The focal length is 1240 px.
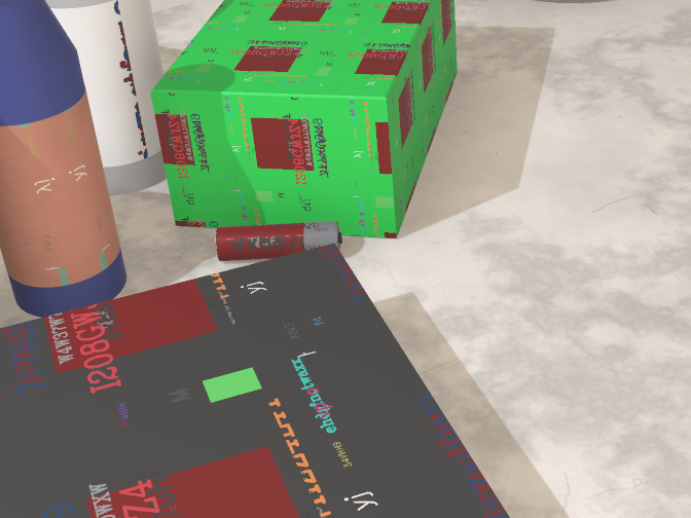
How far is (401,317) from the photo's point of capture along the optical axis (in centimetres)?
47.5

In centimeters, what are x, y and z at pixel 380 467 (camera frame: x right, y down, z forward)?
(1.0, 6.0, 35.6)

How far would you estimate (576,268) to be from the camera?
0.491m

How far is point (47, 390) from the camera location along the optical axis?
399mm

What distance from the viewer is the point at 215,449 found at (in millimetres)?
368

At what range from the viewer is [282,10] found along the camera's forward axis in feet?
1.858

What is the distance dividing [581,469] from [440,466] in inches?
2.60

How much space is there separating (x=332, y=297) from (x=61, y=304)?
12.4cm

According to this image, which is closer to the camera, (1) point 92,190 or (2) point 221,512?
(2) point 221,512

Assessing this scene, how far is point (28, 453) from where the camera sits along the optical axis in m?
0.374

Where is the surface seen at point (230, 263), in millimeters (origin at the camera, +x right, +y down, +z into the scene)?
(-47, 2, 516)

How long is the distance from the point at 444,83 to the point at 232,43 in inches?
4.79

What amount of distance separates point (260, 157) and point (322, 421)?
0.168 metres

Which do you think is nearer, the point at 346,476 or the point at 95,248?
the point at 346,476

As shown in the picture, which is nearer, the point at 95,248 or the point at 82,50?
the point at 95,248

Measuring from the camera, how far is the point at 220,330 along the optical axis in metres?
0.417

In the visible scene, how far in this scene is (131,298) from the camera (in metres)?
0.438
